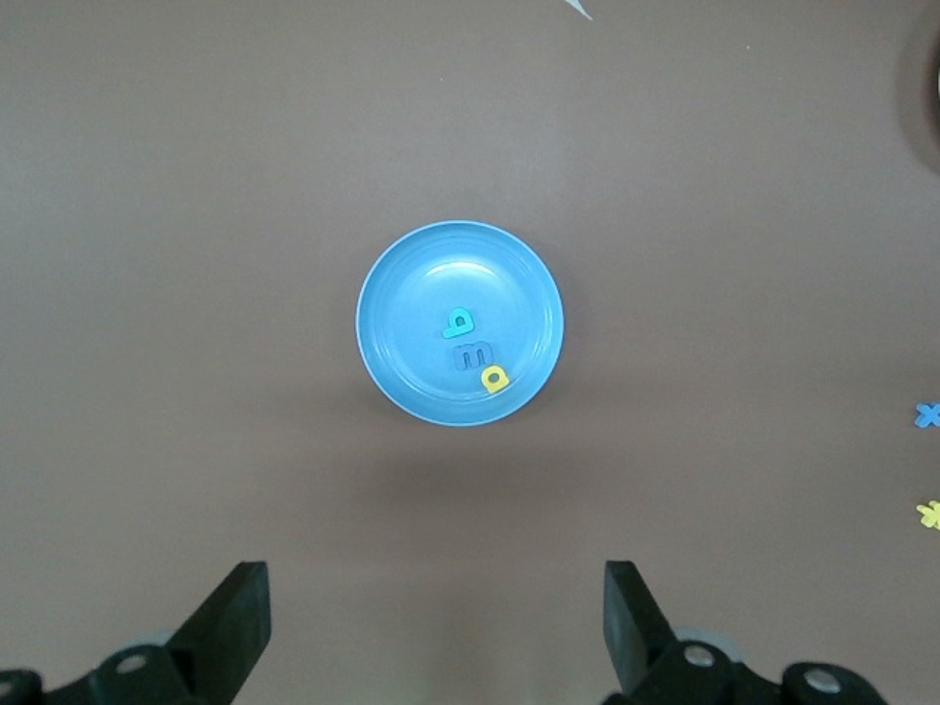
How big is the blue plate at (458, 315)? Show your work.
Actual span ≈ 19.6 cm
Edge pixels: (357, 323), (563, 323)
Span in the image = 563 − 357 = 206 px
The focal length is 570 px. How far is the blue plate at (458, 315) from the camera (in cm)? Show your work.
Depth = focal length × actual span ÷ span in the image = 570 × 19.6 ÷ 206 = 54.2 cm
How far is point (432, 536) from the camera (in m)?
0.604
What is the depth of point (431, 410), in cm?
56.1
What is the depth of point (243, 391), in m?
0.578
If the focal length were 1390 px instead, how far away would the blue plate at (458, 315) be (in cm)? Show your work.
Depth = focal length × actual span ÷ span in the image = 1390 × 19.6 ÷ 206 = 132.3 cm
